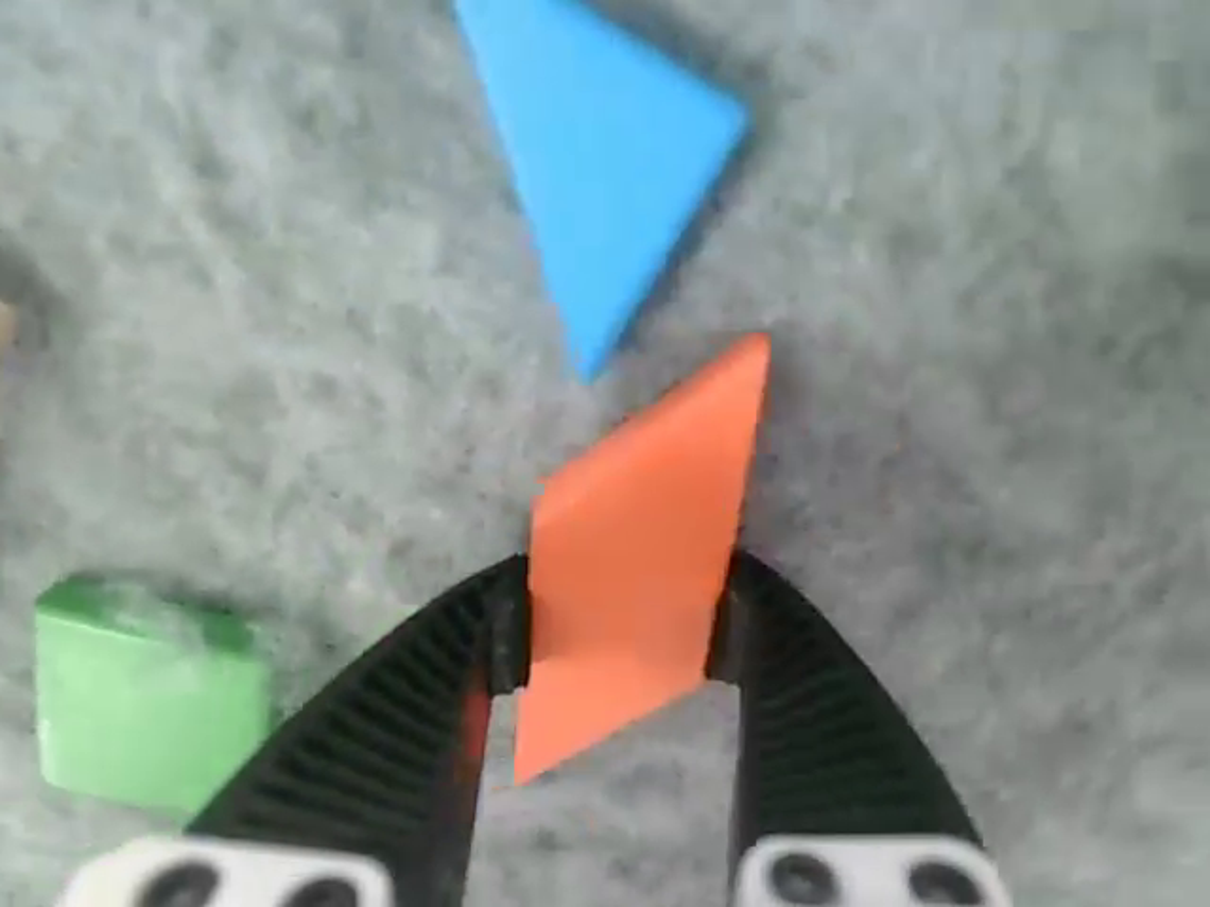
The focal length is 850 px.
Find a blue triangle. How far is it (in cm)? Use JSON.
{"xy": [605, 144], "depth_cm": 8.2}
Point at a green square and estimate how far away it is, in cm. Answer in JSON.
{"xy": [146, 720], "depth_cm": 12.5}
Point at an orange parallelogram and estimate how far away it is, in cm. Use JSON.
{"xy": [643, 528], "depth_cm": 10.5}
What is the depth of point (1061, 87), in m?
0.08
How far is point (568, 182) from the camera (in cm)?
8.4
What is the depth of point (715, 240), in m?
0.09
